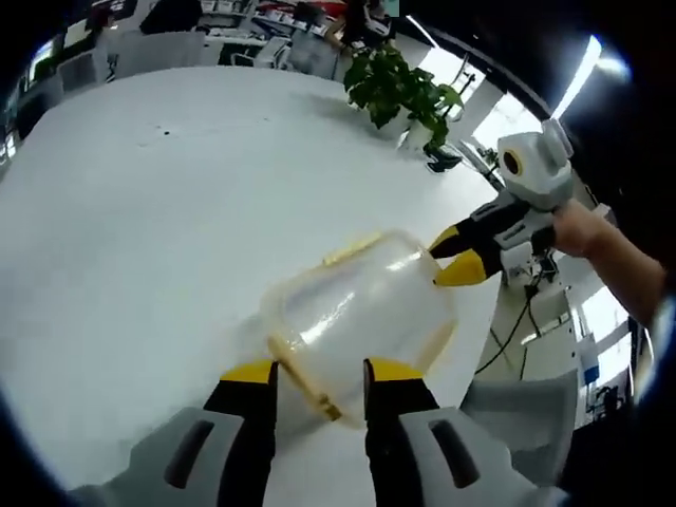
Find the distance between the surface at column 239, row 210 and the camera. Depth: 24.2cm.
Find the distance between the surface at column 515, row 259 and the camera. Depth: 13.9cm.
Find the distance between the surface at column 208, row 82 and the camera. Depth: 43.0cm.
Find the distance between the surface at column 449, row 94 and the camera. Depth: 46.3cm.
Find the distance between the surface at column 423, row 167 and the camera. Depth: 60.8cm.
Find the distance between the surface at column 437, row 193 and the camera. Depth: 53.5cm.
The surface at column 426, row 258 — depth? Depth: 22.2cm.
